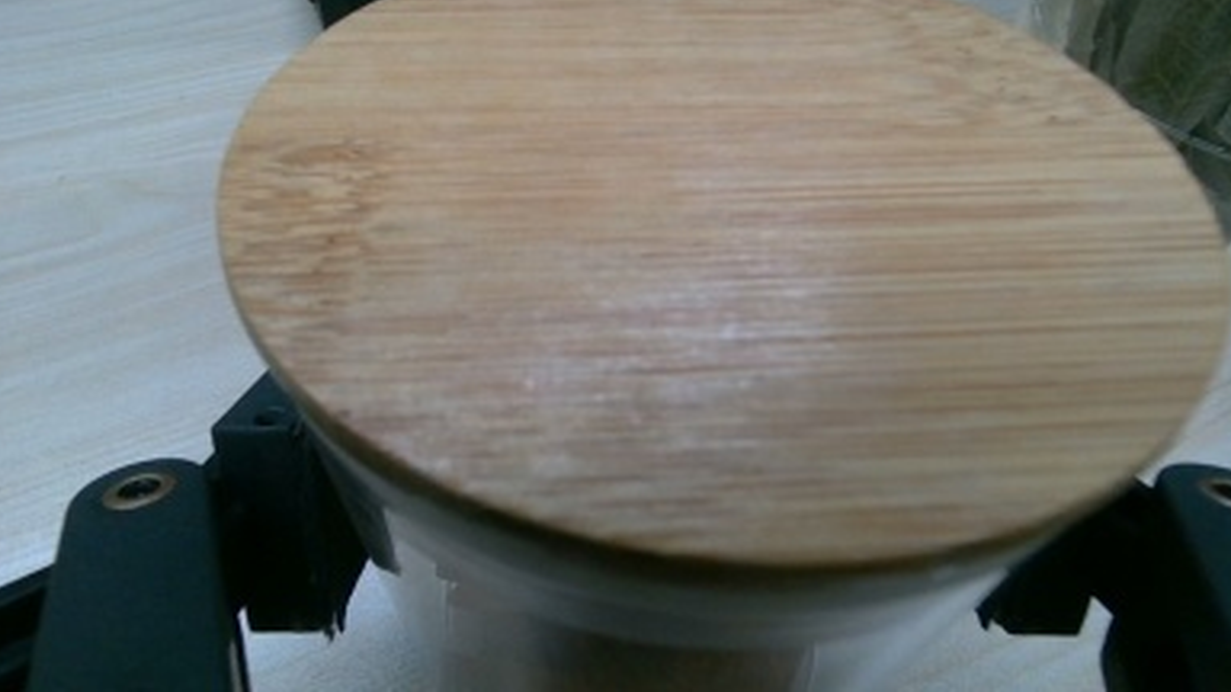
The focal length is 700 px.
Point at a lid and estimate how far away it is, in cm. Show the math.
Location: (713, 245)
Endpoints: (219, 189), (1223, 323)
Apparent span = √((1223 - 219)² + (323 - 189)²) = 1013 px
Real span ≈ 6.9 cm
Distance from the camera = focal length · real span / apparent span = 700 · 6.9 / 1013 = 4.8 cm
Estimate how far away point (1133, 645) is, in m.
0.066
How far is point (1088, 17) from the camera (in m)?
0.125
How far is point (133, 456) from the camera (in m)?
0.135
